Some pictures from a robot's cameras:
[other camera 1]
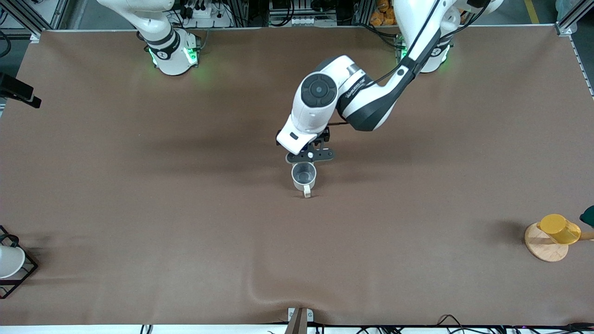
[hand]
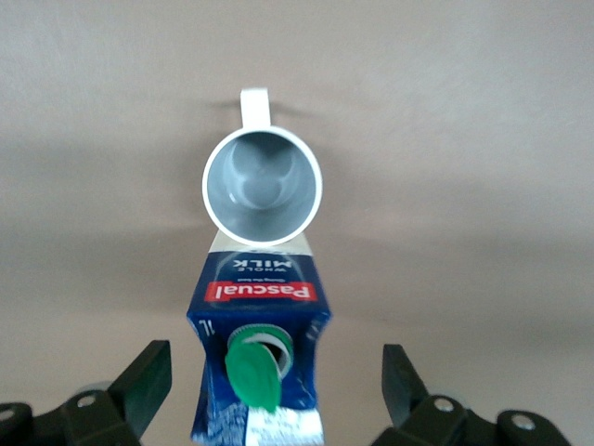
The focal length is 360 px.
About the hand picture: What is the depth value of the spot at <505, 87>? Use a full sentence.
The camera's distance to the spot at <505, 87> comes out to 12.7 inches.
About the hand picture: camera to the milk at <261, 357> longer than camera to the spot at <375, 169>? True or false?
False
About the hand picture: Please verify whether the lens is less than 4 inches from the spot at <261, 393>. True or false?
False
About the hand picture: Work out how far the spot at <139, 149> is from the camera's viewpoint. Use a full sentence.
The z-distance from the camera to the spot at <139, 149> is 12.2 inches.
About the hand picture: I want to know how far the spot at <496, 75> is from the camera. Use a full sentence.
The spot at <496, 75> sits 12.5 inches from the camera.
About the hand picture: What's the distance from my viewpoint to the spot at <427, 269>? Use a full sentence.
In camera coordinates, the spot at <427, 269> has a depth of 14.3 inches.
